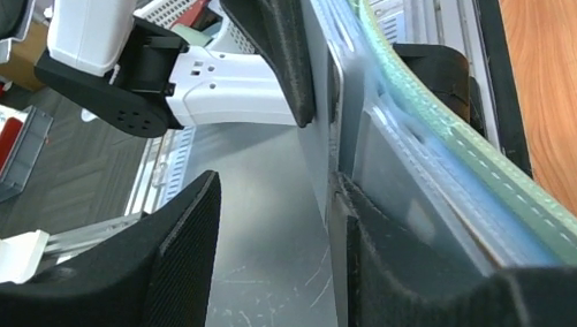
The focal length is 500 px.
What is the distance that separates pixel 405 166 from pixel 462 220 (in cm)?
1.7

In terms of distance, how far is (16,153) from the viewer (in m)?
3.281

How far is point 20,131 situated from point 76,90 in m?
3.352

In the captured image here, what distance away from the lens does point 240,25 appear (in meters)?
0.189

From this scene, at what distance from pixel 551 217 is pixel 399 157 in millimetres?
31

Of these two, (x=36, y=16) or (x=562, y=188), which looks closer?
(x=562, y=188)

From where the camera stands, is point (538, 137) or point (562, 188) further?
point (538, 137)

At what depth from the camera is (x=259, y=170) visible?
0.677 meters

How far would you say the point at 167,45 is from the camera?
0.449 m

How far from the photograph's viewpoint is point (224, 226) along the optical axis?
2.181 ft

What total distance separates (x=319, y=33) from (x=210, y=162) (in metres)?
0.636

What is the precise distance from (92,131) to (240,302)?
2.727m

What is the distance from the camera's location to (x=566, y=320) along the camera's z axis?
3.2 centimetres

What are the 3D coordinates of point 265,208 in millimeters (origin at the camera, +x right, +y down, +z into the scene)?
(-29, 56, 636)

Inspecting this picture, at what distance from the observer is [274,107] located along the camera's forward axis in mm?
427

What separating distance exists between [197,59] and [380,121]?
1.193 ft

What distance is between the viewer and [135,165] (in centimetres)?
250.8

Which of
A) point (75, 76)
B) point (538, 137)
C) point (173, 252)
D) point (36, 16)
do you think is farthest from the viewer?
point (36, 16)

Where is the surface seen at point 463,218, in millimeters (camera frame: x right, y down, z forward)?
(31, 9, 87)

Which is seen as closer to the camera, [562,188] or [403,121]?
[403,121]

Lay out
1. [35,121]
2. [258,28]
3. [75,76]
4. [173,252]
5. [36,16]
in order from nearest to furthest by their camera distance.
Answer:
1. [173,252]
2. [258,28]
3. [75,76]
4. [36,16]
5. [35,121]

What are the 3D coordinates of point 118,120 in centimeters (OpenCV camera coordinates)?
(-15.4, -4.0, 44.9)

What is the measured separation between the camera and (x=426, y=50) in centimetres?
40.5
